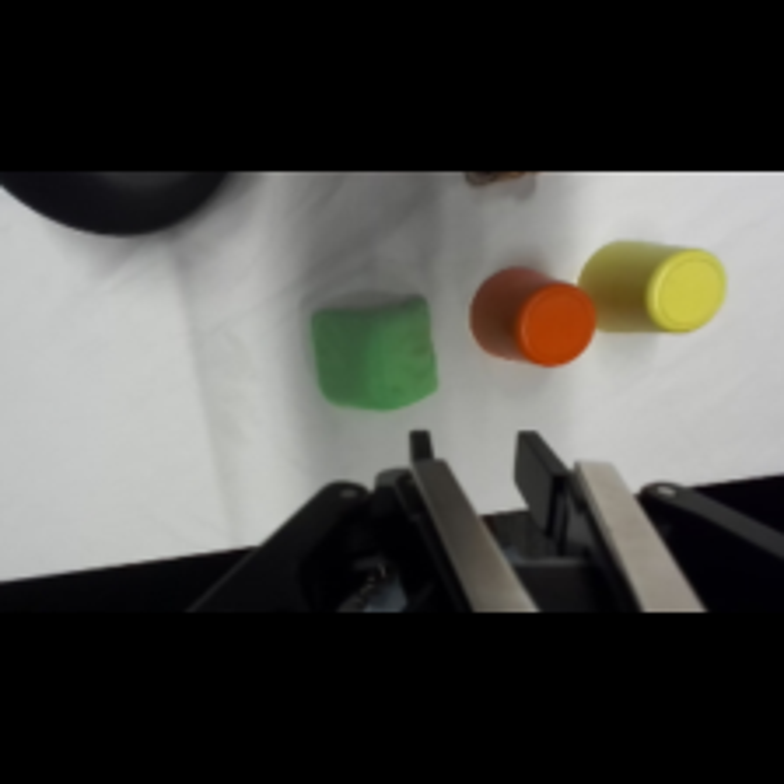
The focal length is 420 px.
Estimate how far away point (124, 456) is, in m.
0.37
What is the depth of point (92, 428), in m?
0.36
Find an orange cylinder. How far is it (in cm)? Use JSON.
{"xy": [519, 313], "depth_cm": 29.3}
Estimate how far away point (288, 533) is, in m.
0.09
